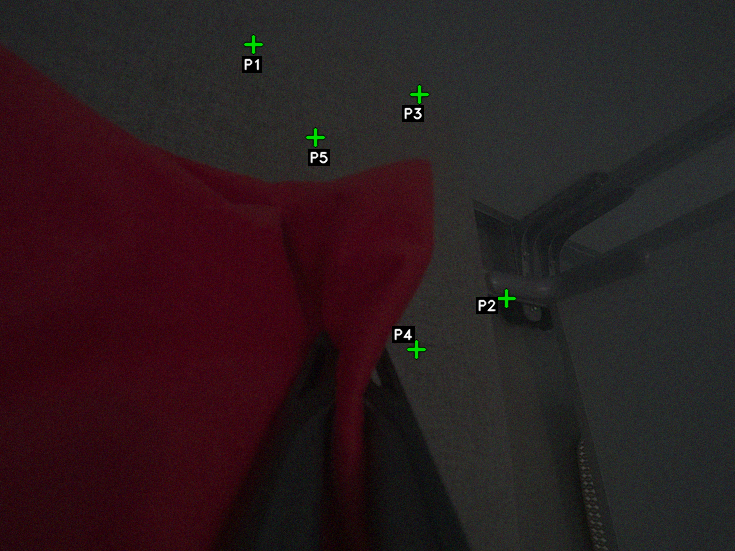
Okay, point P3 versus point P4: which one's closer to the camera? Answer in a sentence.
Measured from the camera, the closer of point P3 and point P4 is point P4.
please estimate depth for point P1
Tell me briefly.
The depth of point P1 is 0.168 metres.
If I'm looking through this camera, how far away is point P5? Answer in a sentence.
In camera coordinates, point P5 has a depth of 0.160 metres.
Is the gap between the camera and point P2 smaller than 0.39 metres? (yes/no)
No.
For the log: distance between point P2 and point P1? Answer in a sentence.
The 3D distance between point P2 and point P1 comes to 0.593 metres.
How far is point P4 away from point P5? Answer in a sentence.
The Euclidean distance from point P4 to point P5 measures 0.095 metres.
